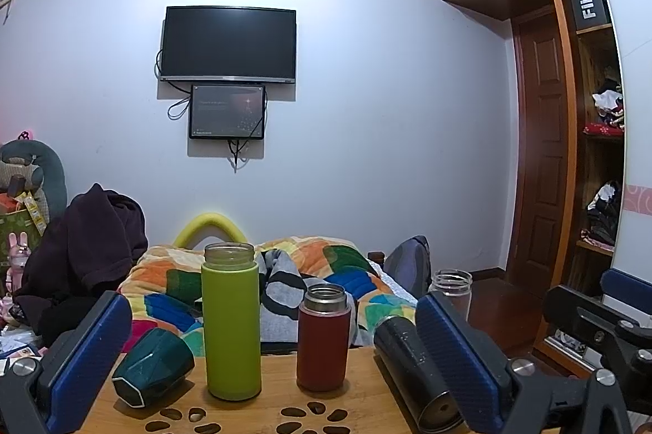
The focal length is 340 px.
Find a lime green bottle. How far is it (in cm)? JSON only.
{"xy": [231, 322], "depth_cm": 33.7}
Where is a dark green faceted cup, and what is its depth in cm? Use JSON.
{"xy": [152, 369], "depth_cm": 31.8}
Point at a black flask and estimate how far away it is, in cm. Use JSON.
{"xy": [419, 374], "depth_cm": 30.0}
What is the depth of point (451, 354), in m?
0.088
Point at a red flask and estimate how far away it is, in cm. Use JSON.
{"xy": [323, 338], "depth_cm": 35.4}
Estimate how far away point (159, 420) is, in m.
0.291
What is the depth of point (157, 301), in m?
0.799
